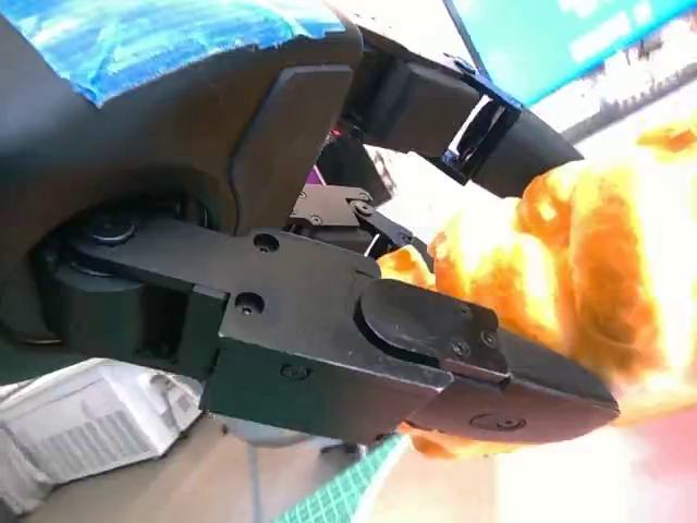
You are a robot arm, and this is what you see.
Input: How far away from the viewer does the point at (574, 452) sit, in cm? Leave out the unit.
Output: 25.5
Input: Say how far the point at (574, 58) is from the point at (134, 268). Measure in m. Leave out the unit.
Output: 1.130
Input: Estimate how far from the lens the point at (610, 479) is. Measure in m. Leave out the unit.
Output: 0.227
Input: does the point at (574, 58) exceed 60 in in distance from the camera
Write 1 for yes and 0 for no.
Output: 0
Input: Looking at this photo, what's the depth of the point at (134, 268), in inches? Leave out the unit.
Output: 2.2
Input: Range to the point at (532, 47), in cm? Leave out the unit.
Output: 93.9
